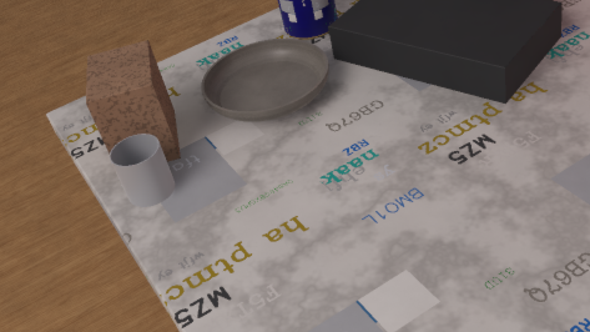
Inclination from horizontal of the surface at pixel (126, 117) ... 90°
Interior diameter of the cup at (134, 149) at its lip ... 0.045 meters
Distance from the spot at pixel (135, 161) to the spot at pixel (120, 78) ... 0.081 meters
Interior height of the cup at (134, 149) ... 0.049 meters
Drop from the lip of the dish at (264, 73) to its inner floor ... 0.021 meters
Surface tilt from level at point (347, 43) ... 90°
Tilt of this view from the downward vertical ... 51°
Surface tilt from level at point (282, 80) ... 0°
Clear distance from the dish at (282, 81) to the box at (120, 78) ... 0.036 meters
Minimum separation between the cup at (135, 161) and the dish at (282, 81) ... 0.081 meters
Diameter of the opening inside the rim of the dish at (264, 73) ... 0.132 meters
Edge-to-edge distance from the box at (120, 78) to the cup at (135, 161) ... 0.013 meters
